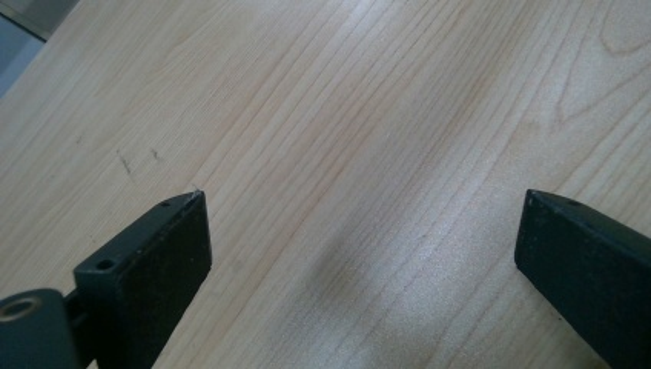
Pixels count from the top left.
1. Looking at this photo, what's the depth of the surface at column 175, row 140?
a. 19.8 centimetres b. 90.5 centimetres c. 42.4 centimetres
a
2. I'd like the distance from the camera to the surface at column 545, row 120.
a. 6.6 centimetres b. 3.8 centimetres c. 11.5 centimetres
c
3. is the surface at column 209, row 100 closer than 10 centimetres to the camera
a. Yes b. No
b
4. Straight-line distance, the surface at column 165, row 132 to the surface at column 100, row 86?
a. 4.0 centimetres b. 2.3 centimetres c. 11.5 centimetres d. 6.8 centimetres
c
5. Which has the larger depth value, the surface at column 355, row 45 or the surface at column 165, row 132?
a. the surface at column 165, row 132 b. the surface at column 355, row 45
a
